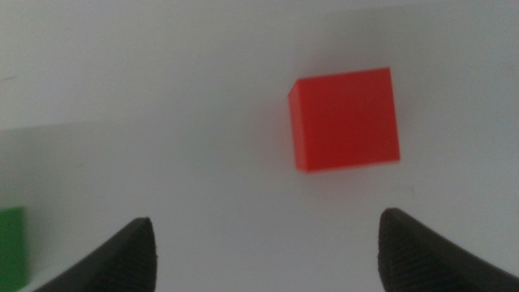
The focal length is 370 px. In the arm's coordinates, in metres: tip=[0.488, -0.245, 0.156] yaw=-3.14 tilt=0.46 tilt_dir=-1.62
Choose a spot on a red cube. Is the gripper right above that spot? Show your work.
Red cube: pixel (345, 120)
Going straight down, the gripper lands at: (265, 203)
Offset right in the picture ≈ 0.045 m
Offset up in the picture ≈ 0.047 m
Picture right, in the arm's axes = (cos(yaw), sin(yaw)) = (cos(-3.14), sin(-3.14)) = (-1.000, -0.002)
Picture up, in the arm's axes = (-sin(yaw), cos(yaw)) = (0.002, -1.000)
Move = offset right · picture right + offset up · picture up = 0.045 · (-1.000, -0.002) + 0.047 · (0.002, -1.000) = (-0.045, -0.047) m
New position = tip + move = (0.488, -0.245) + (-0.045, -0.047) = (0.443, -0.292) m
Length of the move = √((-0.045)² + (-0.047)²) = 0.065 m
Lined up (within 0.02 m)? 0.065 ≥ 0.02, so no
